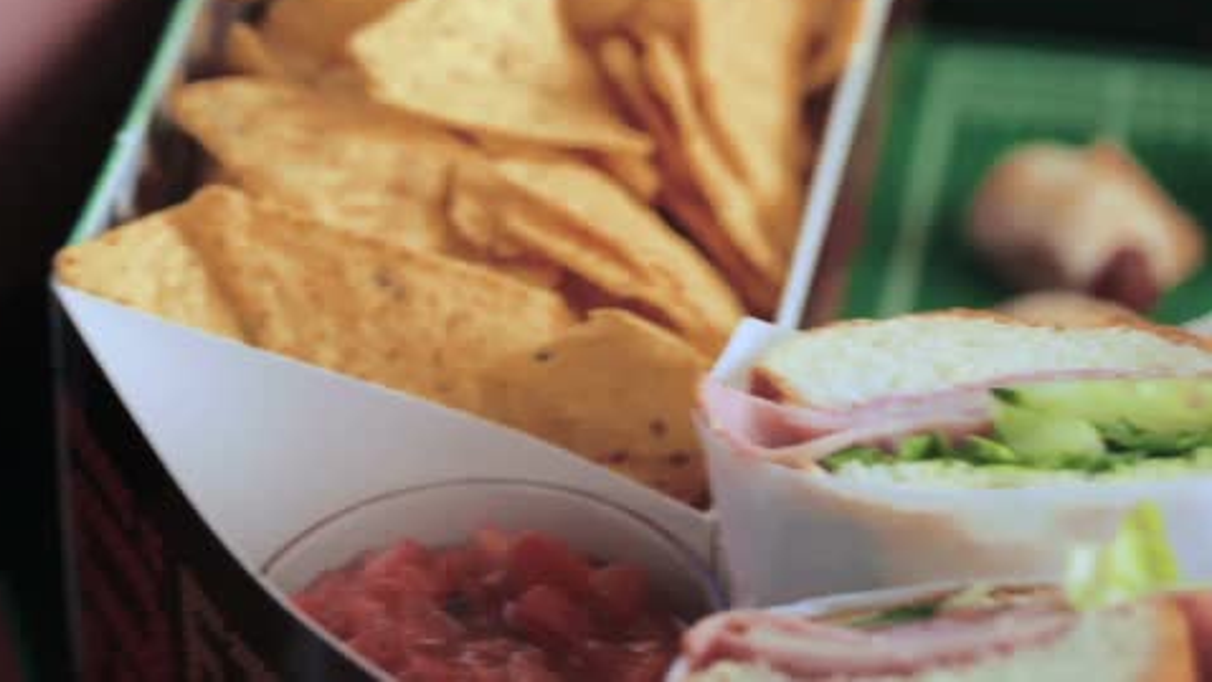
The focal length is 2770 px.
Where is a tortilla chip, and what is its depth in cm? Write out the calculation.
Location: (366, 297)
Edge pixels: (173, 216), (543, 343)
Size in the image = √((543 − 173)² + (343 − 216)²) = 391 px
Real size ≈ 6.1 cm
Depth = focal length × real size ÷ size in the image = 2770 × 6.1 ÷ 391 = 43.2 cm
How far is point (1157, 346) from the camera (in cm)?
37.1
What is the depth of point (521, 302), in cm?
42.6
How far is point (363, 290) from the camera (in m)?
0.429
